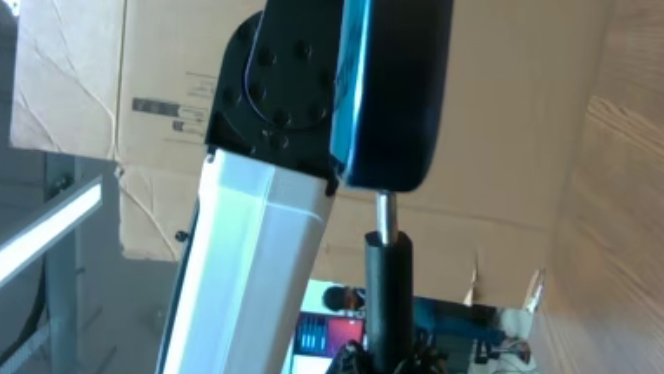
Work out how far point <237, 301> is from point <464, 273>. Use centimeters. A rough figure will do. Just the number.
66

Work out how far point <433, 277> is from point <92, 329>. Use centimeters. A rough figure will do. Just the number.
400

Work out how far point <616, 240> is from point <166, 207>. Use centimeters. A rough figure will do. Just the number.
63

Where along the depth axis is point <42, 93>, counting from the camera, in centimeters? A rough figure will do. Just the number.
85

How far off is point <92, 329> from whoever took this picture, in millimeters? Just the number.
4311

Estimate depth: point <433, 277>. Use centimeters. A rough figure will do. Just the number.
87

